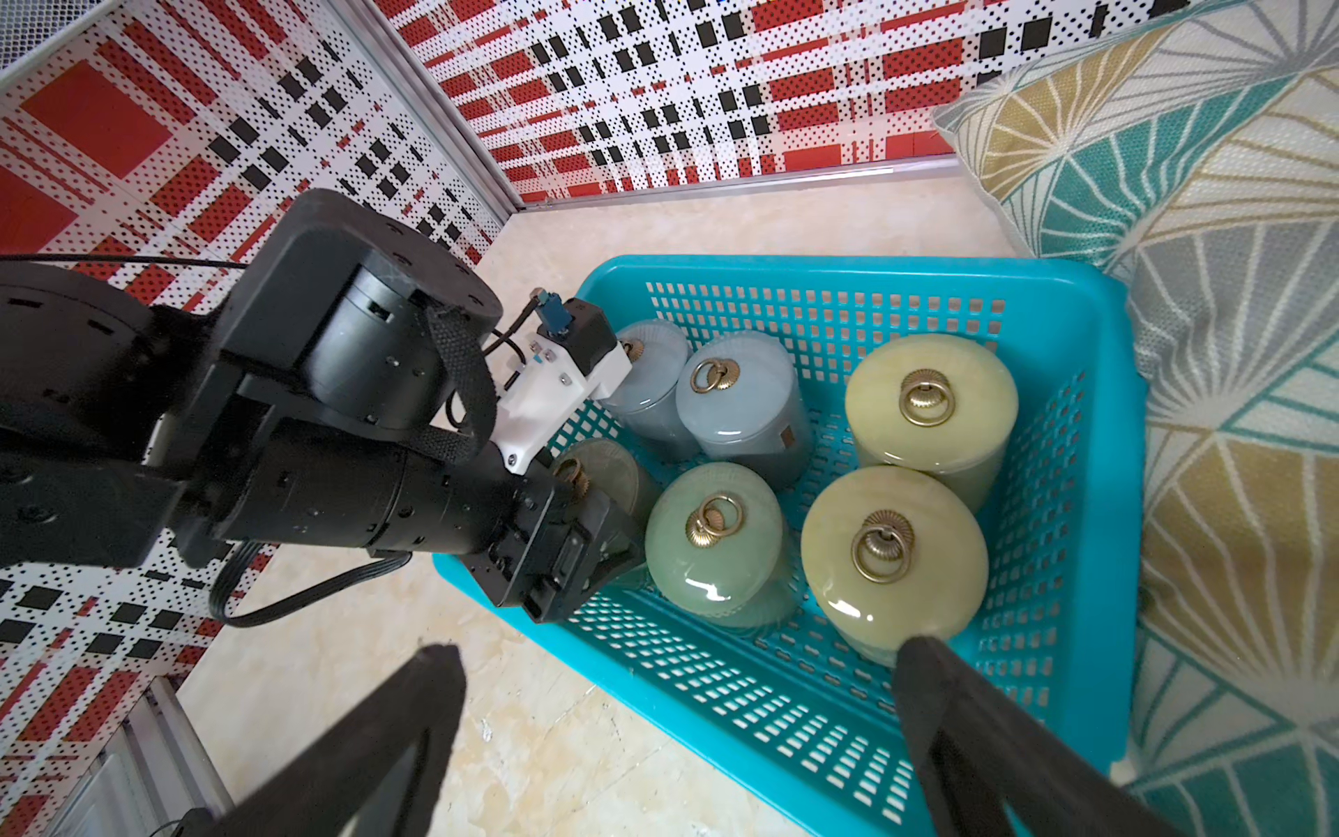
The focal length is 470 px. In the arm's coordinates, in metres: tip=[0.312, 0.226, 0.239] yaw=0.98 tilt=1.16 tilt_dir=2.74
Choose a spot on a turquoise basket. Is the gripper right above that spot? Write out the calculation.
Turquoise basket: pixel (723, 695)
Going straight down, the gripper lands at: (805, 746)
Error right in the image ≈ -0.039 m
Error up in the image ≈ 0.021 m
Image right, in the arm's axes = (cos(yaw), sin(yaw)) = (cos(0.98), sin(0.98)) = (0.557, 0.830)
Image up, in the arm's axes = (-sin(yaw), cos(yaw)) = (-0.830, 0.557)
Move = error right × image right + error up × image up = -0.039 × (0.557, 0.830) + 0.021 × (-0.830, 0.557) = (-0.039, -0.021) m
Goal = tip + move = (0.312, 0.226) + (-0.039, -0.021) = (0.273, 0.205) m
Distance to move = √((-0.039)² + (-0.021)²) = 0.044 m
Lined up (within 0.02 m)? 0.044 ≥ 0.02, so no
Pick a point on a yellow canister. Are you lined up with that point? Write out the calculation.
Yellow canister: pixel (895, 550)
Going straight down, the gripper lands at: (805, 746)
Error right in the image ≈ 0.054 m
Error up in the image ≈ 0.064 m
Image right, in the arm's axes = (cos(yaw), sin(yaw)) = (cos(0.98), sin(0.98)) = (0.557, 0.830)
Image up, in the arm's axes = (-sin(yaw), cos(yaw)) = (-0.830, 0.557)
Move = error right × image right + error up × image up = 0.054 × (0.557, 0.830) + 0.064 × (-0.830, 0.557) = (-0.023, 0.080) m
Goal = tip + move = (0.312, 0.226) + (-0.023, 0.080) = (0.289, 0.306) m
Distance to move = √((-0.023)² + 0.080²) = 0.083 m
Lined up (within 0.02 m)? 0.083 ≥ 0.02, so no
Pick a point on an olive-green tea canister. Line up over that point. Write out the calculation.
Olive-green tea canister: pixel (609, 464)
Going straight down, the gripper lands at: (805, 746)
Error right in the image ≈ -0.103 m
Error up in the image ≈ 0.149 m
Image right, in the arm's axes = (cos(yaw), sin(yaw)) = (cos(0.98), sin(0.98)) = (0.557, 0.830)
Image up, in the arm's axes = (-sin(yaw), cos(yaw)) = (-0.830, 0.557)
Move = error right × image right + error up × image up = -0.103 × (0.557, 0.830) + 0.149 × (-0.830, 0.557) = (-0.181, -0.002) m
Goal = tip + move = (0.312, 0.226) + (-0.181, -0.002) = (0.131, 0.224) m
Distance to move = √((-0.181)² + (-0.002)²) = 0.181 m
Lined up before moving (within 0.02 m)? 0.181 ≥ 0.02, so no
